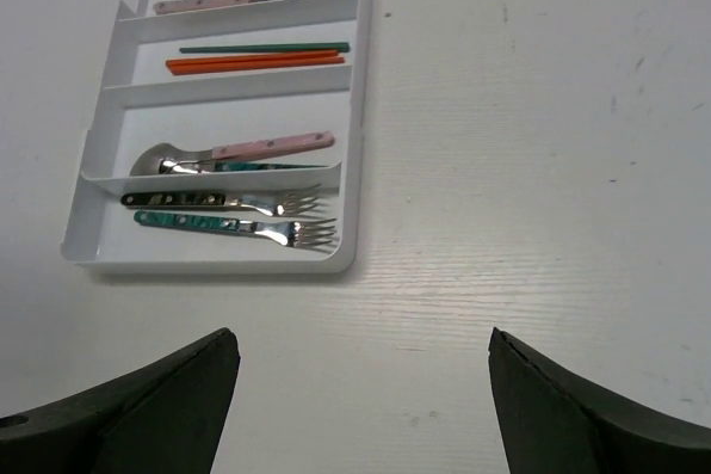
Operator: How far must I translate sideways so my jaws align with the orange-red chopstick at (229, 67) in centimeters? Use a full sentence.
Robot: Relative to the jaws, the side-to-side position of the orange-red chopstick at (229, 67) is 15.1 cm to the left.
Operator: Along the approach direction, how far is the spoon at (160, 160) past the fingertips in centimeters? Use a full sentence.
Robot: The fingertips would draw level with the spoon at (160, 160) after a forward move of 29.5 cm.
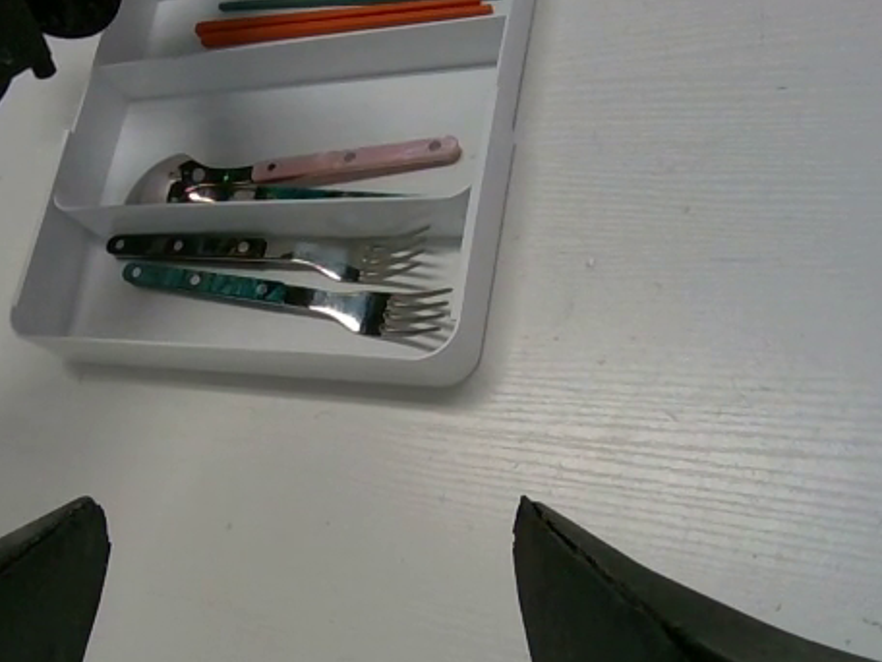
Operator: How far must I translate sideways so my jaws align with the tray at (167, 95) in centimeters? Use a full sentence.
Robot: Relative to the jaws, the side-to-side position of the tray at (167, 95) is 10.8 cm to the left.
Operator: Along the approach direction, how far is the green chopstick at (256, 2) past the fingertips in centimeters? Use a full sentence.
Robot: The fingertips would draw level with the green chopstick at (256, 2) after a forward move of 42.9 cm.
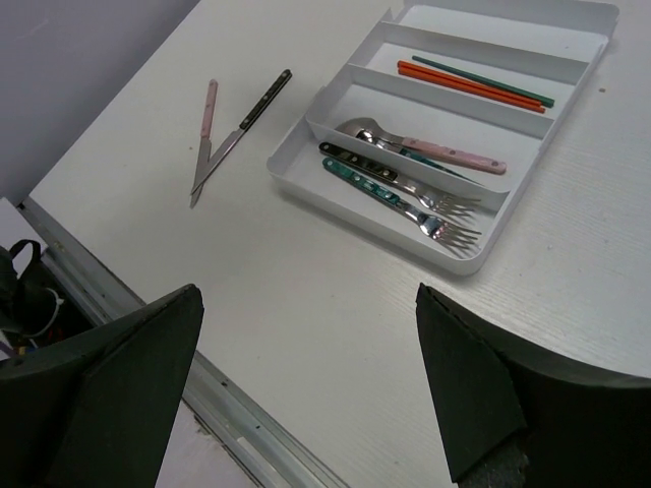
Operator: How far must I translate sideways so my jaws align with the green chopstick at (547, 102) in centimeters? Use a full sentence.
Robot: Relative to the jaws, the side-to-side position of the green chopstick at (547, 102) is 24.7 cm to the right.
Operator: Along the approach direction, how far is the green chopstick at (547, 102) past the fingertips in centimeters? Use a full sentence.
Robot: The fingertips would draw level with the green chopstick at (547, 102) after a forward move of 31.8 cm.
